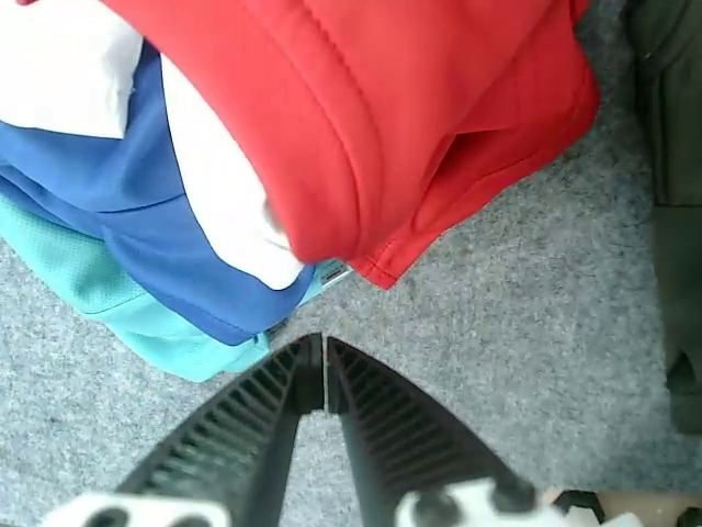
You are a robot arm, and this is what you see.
Please tell me the depth of the point at 3,41 as seen from the camera.

Close to 13.5 cm.

How far is the point at 282,116 from me, looking through this camera?

It's roughly 9.3 cm from the lens.

For my depth test, please say which of the point at 137,49 and the point at 109,469 is the farther object.

The point at 109,469 is the farther one.

Can you see whether the point at 33,470 or the point at 283,214 is farther from the camera?

The point at 33,470, it's more distant.

From where this photo was taken, how far away is the point at 100,209?

I'd estimate 16.8 cm.

